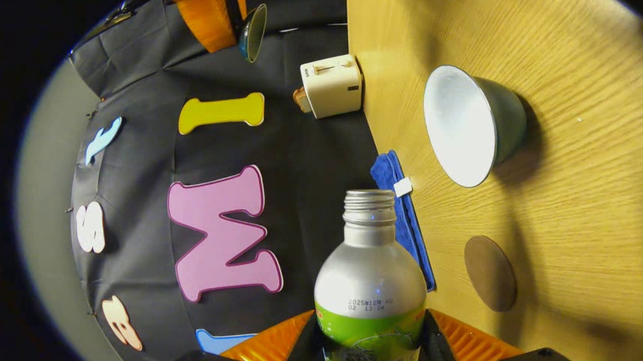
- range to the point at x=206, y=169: 64.3 centimetres
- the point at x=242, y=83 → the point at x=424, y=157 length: 75.4 centimetres
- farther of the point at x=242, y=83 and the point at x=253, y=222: the point at x=242, y=83
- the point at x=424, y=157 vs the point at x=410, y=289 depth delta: 22.8 centimetres
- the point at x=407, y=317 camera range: 8.0 centimetres
